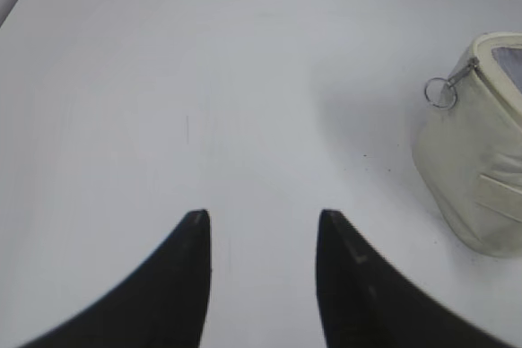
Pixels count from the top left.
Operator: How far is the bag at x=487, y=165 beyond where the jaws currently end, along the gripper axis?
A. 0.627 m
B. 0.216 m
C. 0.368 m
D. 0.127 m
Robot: B
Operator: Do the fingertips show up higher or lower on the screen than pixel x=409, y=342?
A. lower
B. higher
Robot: B
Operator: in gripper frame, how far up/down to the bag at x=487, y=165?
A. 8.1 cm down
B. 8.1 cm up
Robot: A
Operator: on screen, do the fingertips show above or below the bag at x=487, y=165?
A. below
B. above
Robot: A
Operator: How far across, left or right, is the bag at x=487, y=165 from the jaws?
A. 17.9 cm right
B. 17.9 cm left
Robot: A
